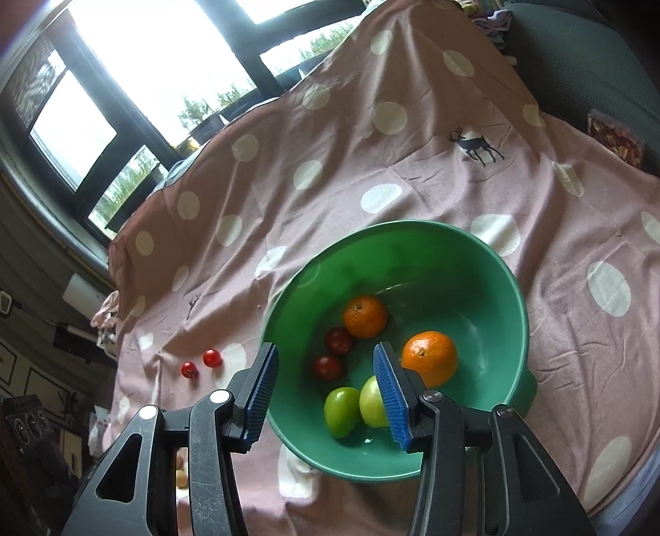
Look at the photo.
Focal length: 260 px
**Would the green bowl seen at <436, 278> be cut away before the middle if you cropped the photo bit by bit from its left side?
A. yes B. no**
B

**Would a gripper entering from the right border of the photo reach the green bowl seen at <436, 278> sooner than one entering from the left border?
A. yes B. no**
A

